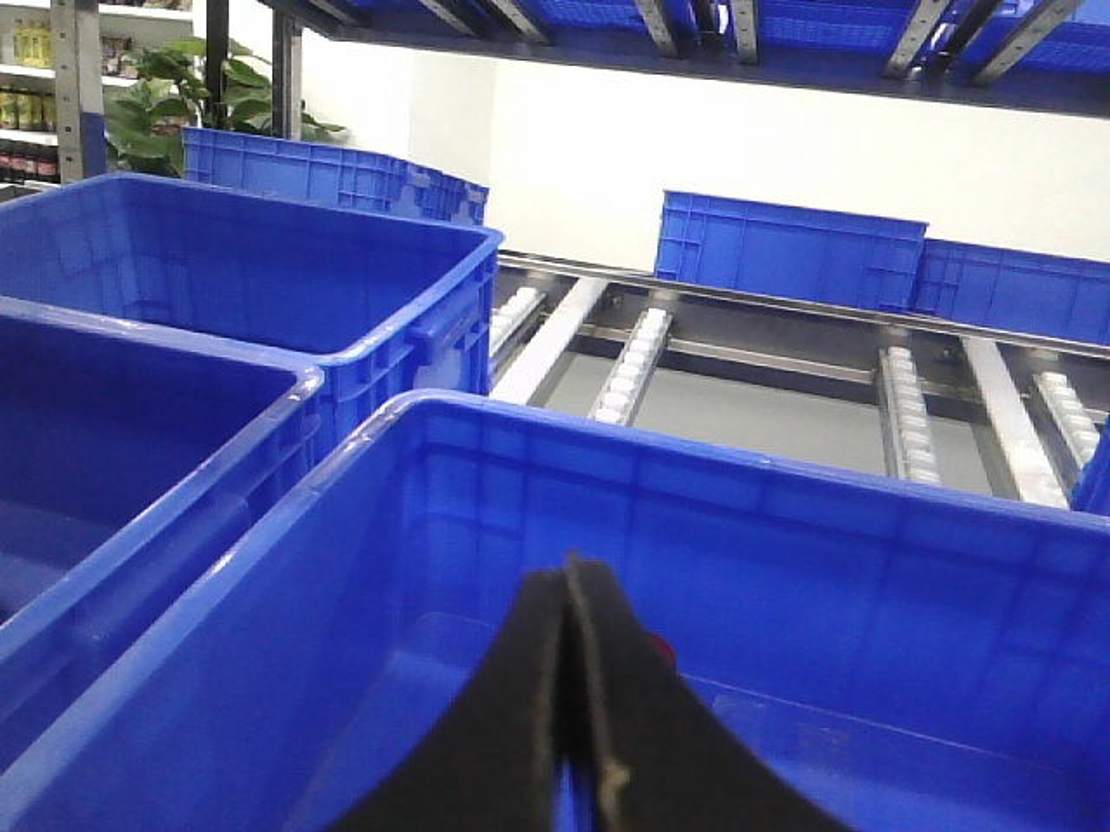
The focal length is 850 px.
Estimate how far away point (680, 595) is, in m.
0.501
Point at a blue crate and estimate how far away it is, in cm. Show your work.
Location: (725, 243)
Opposite edges: (661, 236), (915, 268)
Apparent size = √((915 − 661)² + (268 − 236)²) = 256 px
True size ≈ 41.8 cm
Distance = focal length × true size / apparent size = 850 × 41.8 / 256 = 138.8 cm
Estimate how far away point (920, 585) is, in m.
0.456
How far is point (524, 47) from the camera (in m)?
2.064
